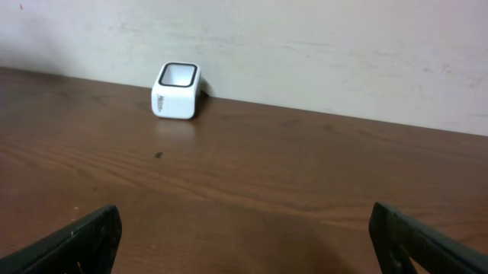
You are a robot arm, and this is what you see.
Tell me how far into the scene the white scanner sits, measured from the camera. Approx. 484 mm.
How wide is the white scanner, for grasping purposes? Approx. 90 mm.
